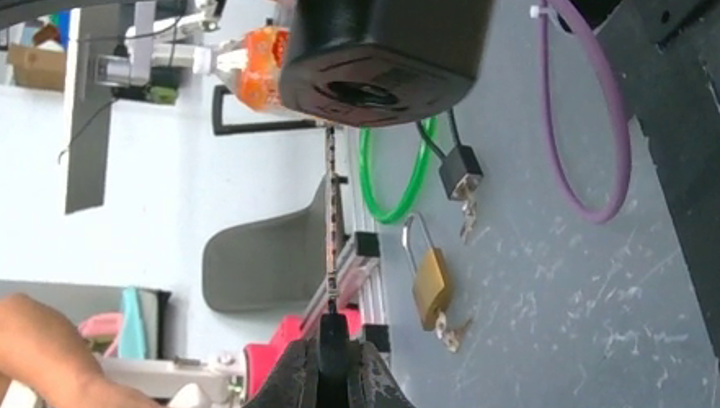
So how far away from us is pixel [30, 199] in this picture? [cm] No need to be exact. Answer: 261 cm
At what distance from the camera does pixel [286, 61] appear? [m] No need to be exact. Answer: 0.13 m
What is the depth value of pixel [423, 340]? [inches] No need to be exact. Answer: 25 in
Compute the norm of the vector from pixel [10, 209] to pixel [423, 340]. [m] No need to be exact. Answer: 2.36 m
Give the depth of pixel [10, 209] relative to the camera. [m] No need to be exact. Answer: 2.57 m
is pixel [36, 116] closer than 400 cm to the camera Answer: yes
